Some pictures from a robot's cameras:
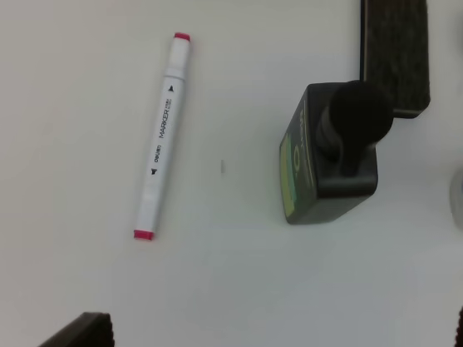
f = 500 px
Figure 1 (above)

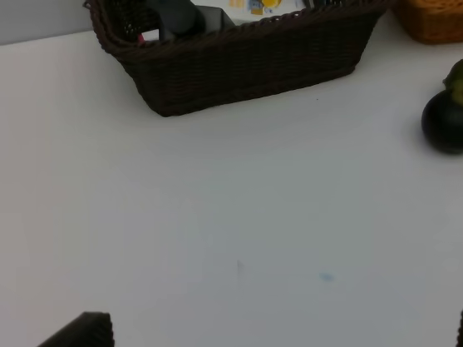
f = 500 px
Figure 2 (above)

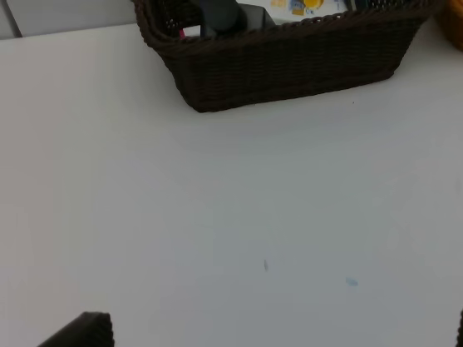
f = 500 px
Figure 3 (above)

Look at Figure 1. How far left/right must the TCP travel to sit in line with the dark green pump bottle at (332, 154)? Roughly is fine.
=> right by 3 centimeters
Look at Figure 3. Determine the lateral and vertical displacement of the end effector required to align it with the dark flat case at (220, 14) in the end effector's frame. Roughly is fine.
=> left by 5 centimeters / up by 5 centimeters
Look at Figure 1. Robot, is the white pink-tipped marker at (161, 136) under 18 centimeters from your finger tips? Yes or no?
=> no
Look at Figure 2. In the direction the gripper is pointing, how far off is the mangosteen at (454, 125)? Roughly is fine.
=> ~35 centimeters
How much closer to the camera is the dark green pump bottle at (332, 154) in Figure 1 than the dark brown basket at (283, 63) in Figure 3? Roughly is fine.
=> 24 centimeters
